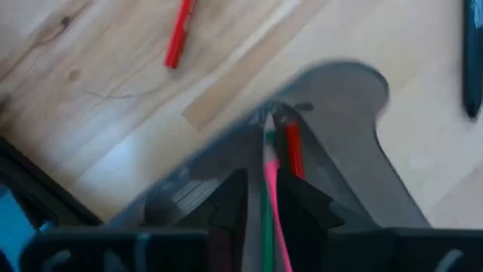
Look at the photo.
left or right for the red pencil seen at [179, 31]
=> left
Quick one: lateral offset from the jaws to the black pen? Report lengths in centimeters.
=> 14.0 cm to the right
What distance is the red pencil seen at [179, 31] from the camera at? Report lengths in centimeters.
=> roughly 13.8 cm
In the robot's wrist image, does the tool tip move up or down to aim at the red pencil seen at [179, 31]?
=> up
